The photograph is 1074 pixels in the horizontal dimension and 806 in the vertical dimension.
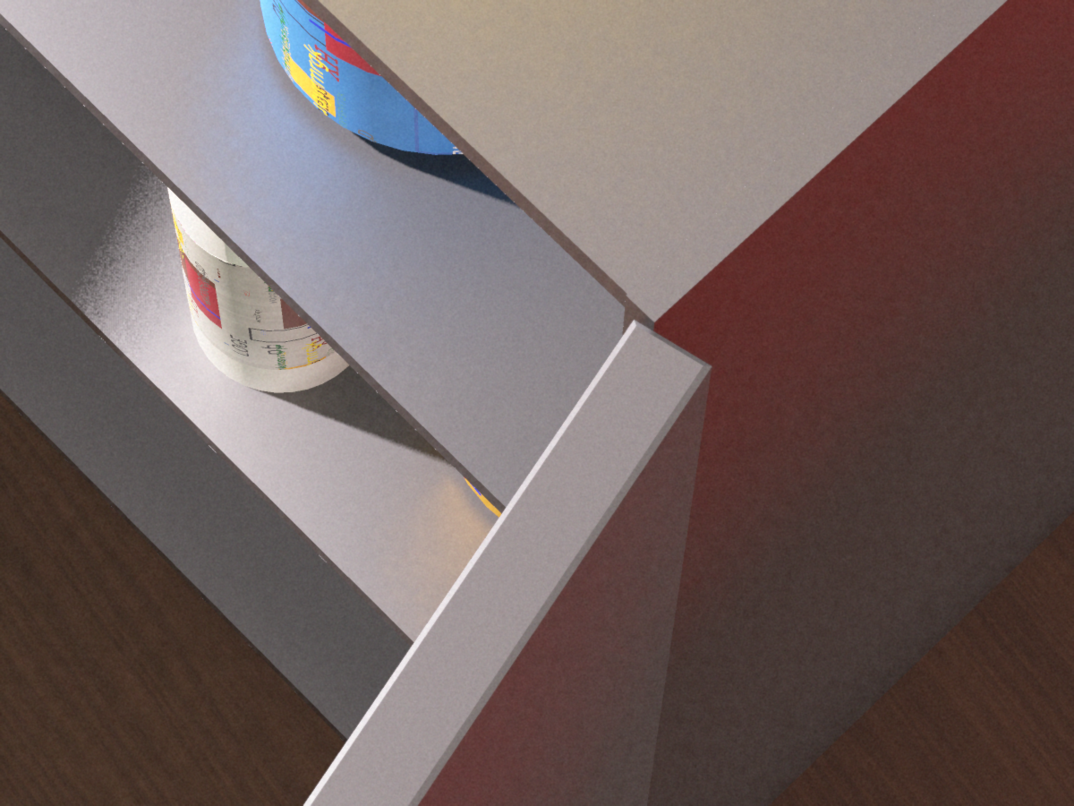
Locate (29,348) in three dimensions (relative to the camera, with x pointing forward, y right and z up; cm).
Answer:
(111.3, -13.8, 1.5)

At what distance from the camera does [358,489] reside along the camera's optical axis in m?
0.94

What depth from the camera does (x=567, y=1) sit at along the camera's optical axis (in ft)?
2.11

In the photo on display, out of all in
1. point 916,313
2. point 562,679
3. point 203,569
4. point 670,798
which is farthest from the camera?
point 203,569

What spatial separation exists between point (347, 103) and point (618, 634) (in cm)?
14.4

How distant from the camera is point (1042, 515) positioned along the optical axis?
106.9cm

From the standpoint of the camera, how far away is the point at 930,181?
0.69m

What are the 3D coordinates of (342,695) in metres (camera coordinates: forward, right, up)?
(1.080, -0.051, -0.077)

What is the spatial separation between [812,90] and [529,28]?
0.148 ft

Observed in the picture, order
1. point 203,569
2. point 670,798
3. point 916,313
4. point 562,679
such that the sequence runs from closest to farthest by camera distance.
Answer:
point 562,679 → point 916,313 → point 670,798 → point 203,569

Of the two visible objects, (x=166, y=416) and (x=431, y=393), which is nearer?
(x=431, y=393)

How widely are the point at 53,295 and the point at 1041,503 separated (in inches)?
10.82

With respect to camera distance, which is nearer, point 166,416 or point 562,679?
point 562,679

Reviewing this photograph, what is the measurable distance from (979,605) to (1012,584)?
11 millimetres

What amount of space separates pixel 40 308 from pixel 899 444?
0.34 metres

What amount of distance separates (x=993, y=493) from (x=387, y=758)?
1.337 ft

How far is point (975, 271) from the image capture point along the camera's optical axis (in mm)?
777

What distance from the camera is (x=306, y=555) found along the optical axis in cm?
109.3

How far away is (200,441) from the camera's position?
1104mm

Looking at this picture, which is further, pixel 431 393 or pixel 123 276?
pixel 123 276

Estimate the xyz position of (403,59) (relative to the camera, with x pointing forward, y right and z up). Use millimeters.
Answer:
(639, -21, 53)

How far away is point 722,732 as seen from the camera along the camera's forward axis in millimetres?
940

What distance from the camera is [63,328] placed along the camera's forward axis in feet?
3.66
